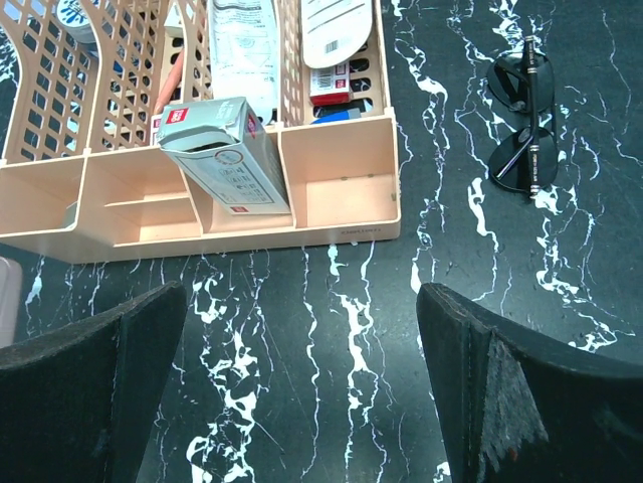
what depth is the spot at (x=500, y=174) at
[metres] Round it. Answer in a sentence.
Seen from the camera, the spot at (x=500, y=174) lies at a depth of 0.33m.

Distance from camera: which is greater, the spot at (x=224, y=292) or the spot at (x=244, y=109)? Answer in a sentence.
Of the pair the spot at (x=224, y=292) and the spot at (x=244, y=109), the one farther out is the spot at (x=224, y=292).

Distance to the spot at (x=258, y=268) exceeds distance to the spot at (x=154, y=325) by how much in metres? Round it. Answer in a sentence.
The range offset of the spot at (x=258, y=268) beyond the spot at (x=154, y=325) is 0.24m.

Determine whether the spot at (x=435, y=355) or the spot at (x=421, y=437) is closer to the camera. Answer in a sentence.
The nearer to the camera, of the spot at (x=435, y=355) and the spot at (x=421, y=437), is the spot at (x=435, y=355).

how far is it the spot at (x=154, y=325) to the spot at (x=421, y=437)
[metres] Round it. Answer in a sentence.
In the real scene, the spot at (x=154, y=325) and the spot at (x=421, y=437) are separated by 0.25m, point to point.

